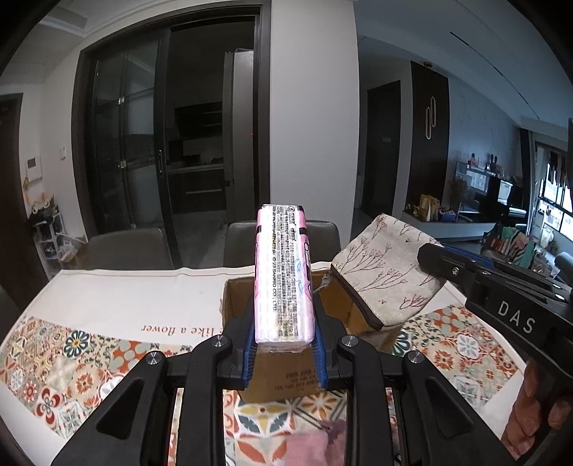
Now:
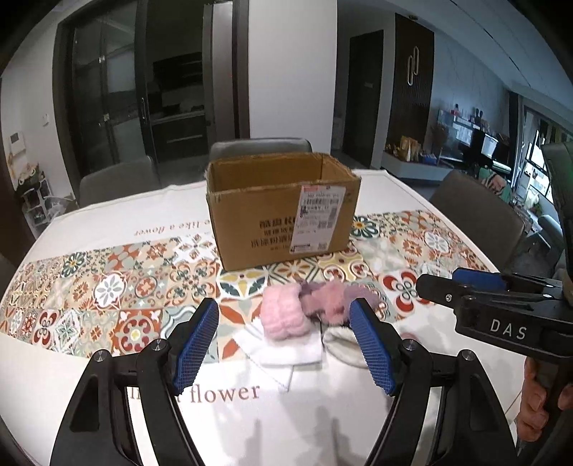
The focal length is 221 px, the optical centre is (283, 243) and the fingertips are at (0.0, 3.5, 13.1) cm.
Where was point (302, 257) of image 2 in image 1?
[328, 390]
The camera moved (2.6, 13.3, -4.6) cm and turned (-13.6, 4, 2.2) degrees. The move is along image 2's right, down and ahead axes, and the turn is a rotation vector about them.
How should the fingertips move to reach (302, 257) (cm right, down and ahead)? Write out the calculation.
Same point in image 1: (328, 390)
Lens distortion: too large to triangulate
Depth ~ 39.2 cm
Right of the camera = (x - centre x) * depth / focal length = (302 - 283) * 39.2 / 221 = 3.4 cm
Down from the camera = (y - centre y) * depth / focal length = (257 - 243) * 39.2 / 221 = 2.5 cm
Offset = (right, down, depth) - fingertips = (3.4, 2.5, 39.2) - (0.0, 3.5, 13.1) = (3.4, -1.0, 26.1) cm
Between the fingers? no
